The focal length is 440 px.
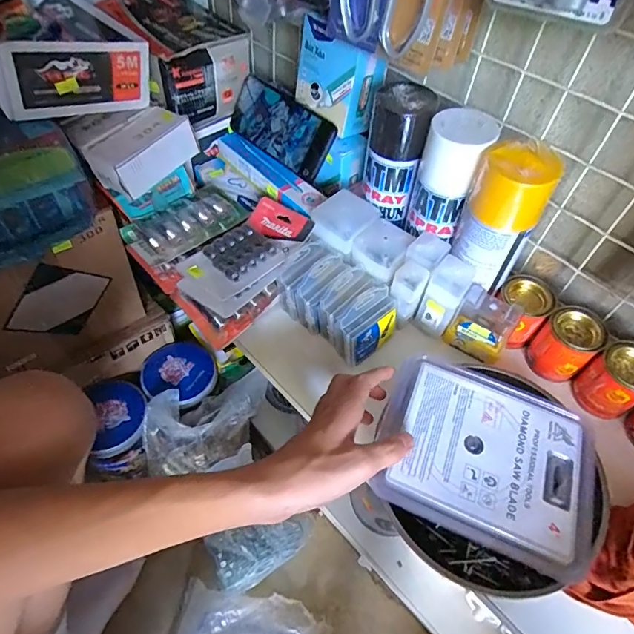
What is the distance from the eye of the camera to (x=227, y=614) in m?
0.611

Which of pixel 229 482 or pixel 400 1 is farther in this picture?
pixel 400 1

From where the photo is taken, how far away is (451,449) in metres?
0.375

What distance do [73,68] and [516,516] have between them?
0.588 meters

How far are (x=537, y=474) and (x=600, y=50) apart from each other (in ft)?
1.216

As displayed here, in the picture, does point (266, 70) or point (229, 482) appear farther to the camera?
point (266, 70)

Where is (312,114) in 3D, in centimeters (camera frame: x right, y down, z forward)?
(-0.5, -24.9, 54.1)

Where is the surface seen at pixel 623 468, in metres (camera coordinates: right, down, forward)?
(0.321, 0.159, 0.461)

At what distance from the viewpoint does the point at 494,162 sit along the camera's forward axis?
378mm

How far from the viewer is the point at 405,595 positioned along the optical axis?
62.8 cm

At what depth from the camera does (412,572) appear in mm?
634

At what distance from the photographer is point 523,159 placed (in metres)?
0.371

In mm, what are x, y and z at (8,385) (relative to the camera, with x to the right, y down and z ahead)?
(-241, 53, 345)

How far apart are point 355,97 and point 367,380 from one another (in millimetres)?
341

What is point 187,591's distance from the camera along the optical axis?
0.634 metres

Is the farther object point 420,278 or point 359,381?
point 420,278

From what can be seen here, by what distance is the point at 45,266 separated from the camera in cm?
51.7

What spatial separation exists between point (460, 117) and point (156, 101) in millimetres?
375

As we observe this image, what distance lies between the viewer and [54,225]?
1.591ft

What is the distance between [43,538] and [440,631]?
55.5cm

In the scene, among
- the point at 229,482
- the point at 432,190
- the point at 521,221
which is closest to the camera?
the point at 229,482

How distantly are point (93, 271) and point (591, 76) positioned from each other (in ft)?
1.926

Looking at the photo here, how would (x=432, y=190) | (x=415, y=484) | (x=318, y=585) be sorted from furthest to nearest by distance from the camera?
(x=318, y=585)
(x=432, y=190)
(x=415, y=484)
